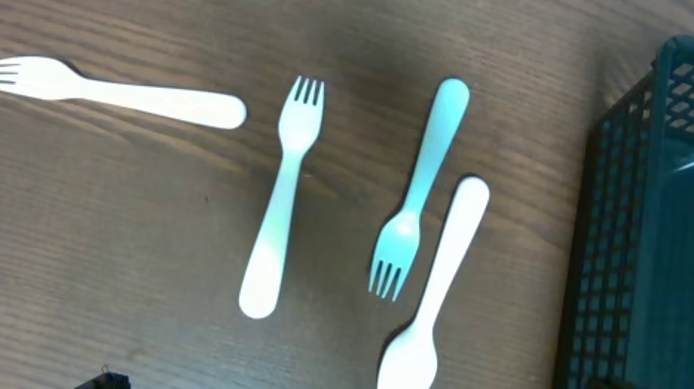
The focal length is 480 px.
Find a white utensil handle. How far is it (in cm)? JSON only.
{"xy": [471, 199], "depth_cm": 31.9}
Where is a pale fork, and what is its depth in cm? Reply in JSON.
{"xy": [302, 112], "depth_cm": 31.4}
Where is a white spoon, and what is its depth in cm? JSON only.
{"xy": [407, 363], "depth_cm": 29.3}
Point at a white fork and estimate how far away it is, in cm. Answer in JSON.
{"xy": [34, 76], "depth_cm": 29.8}
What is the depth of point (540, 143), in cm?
34.0
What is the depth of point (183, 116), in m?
0.31
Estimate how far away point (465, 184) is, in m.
0.32
